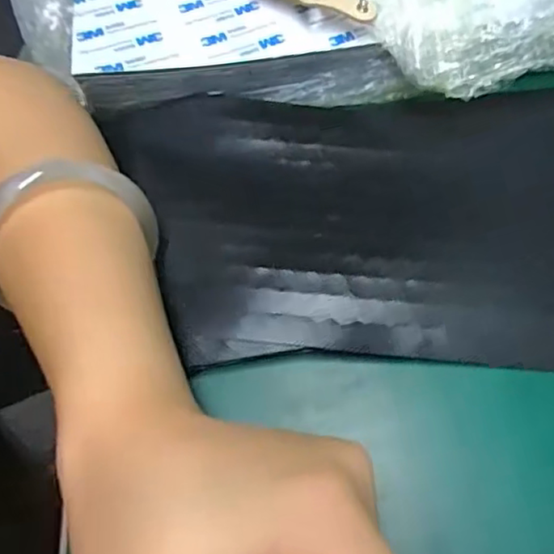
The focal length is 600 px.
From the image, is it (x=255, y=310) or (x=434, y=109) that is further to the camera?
(x=434, y=109)

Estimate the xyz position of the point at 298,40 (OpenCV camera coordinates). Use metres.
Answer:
(0.011, -0.117, 0.290)

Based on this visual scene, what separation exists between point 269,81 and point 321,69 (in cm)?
2.6

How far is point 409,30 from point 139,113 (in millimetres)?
135

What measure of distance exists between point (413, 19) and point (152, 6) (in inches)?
5.26

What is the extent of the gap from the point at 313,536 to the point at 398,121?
0.224 metres

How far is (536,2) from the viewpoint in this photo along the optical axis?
264 millimetres

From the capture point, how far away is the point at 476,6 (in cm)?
28.2

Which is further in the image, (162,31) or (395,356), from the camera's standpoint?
(162,31)

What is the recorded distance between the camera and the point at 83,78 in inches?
11.24

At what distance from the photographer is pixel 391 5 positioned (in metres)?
0.275

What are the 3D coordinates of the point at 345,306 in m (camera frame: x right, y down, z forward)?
(0.029, 0.012, 0.248)

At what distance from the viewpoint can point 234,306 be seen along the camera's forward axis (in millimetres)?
252

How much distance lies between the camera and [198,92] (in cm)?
29.8

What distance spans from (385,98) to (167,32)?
114 millimetres

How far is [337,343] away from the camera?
0.807 ft

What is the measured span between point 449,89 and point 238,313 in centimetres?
13.9

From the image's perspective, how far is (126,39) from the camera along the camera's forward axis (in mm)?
296

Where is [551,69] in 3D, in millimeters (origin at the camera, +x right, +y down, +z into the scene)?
(149, -113, 305)

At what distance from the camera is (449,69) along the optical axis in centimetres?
26.4

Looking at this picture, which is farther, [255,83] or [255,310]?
[255,83]
